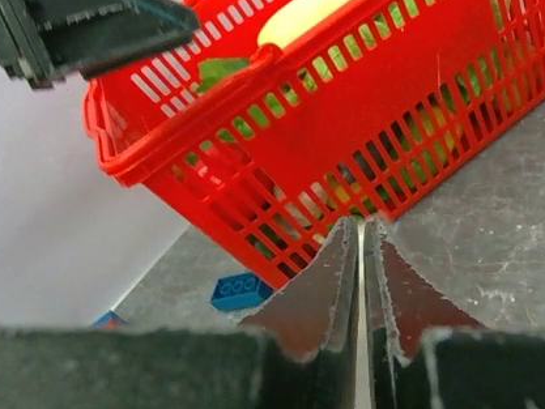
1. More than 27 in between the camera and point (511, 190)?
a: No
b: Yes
a: No
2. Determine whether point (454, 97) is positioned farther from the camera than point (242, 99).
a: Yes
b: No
a: Yes
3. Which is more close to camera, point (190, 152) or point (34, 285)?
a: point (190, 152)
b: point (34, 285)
a: point (190, 152)
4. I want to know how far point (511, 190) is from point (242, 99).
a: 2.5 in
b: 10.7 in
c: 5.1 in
b: 10.7 in
